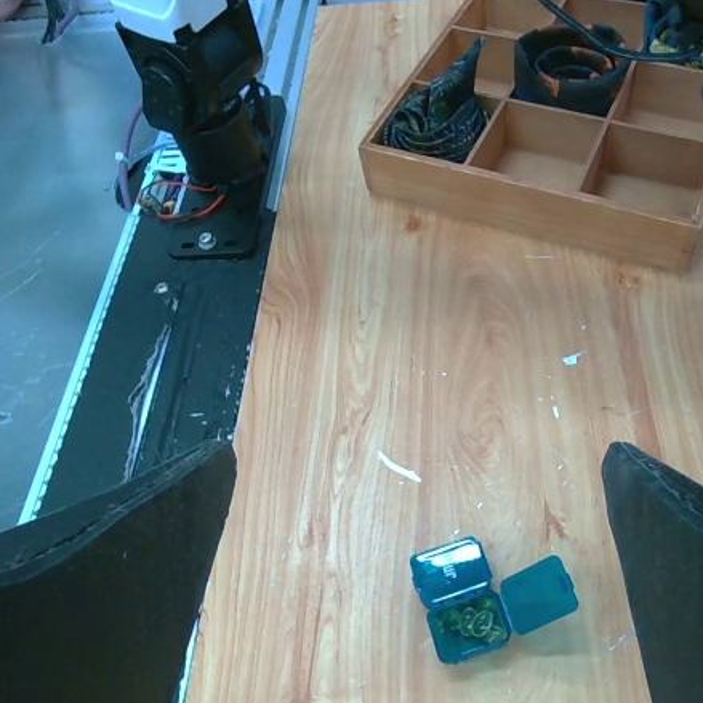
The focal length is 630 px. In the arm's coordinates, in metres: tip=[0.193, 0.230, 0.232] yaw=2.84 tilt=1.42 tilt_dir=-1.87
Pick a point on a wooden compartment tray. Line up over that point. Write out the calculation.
Wooden compartment tray: pixel (617, 184)
Going straight down, the gripper lands at: (449, 621)
Offset right in the picture ≈ 0.136 m
Offset up in the picture ≈ 0.330 m
Picture right, in the arm's axes = (cos(yaw), sin(yaw)) = (cos(2.84), sin(2.84)) = (-0.955, 0.297)
Picture up, in the arm's axes = (-sin(yaw), cos(yaw)) = (-0.297, -0.955)
Move = offset right * picture right + offset up * picture up = 0.136 * (-0.955, 0.297) + 0.330 * (-0.297, -0.955) = (-0.228, -0.275) m
Goal = tip + move = (0.193, 0.230) + (-0.228, -0.275) = (-0.035, -0.045) m
Distance to move = sqrt((-0.228)^2 + (-0.275)^2) = 0.357 m
Already lined up (within 0.02 m)? 0.357 >= 0.02, so no
